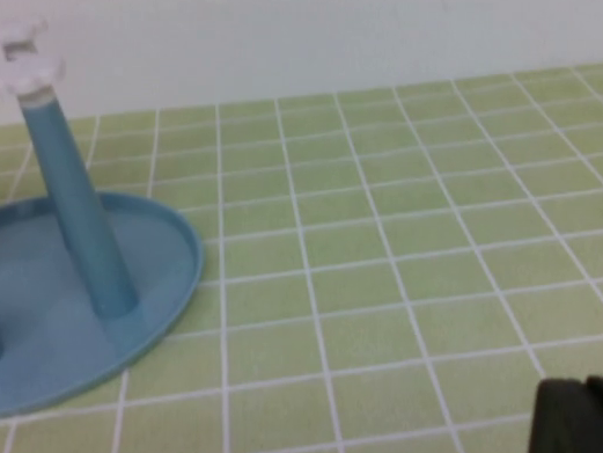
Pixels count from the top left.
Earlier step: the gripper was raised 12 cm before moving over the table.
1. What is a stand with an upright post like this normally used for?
It is normally used for holding or hanging items such as cups.
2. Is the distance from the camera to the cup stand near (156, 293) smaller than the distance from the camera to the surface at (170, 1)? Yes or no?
Yes.
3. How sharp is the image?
Soft and slightly blurry
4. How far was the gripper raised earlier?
The gripper was raised 12 cm.
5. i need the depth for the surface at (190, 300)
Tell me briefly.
The distance between the lens and the surface at (190, 300) is 38.6 centimetres.
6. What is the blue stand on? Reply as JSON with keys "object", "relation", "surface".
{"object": "blue stand", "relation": "on", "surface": "green tiled surface with white lines"}
